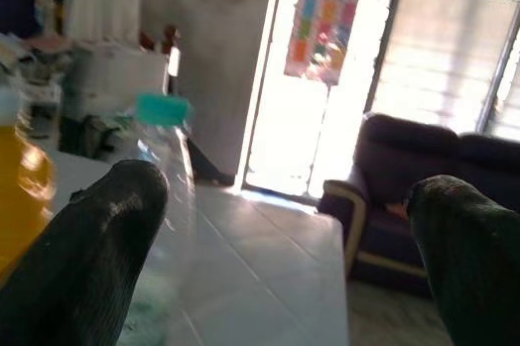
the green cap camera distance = 0.206 m.
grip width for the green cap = 0.015 m.
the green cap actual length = 0.028 m.
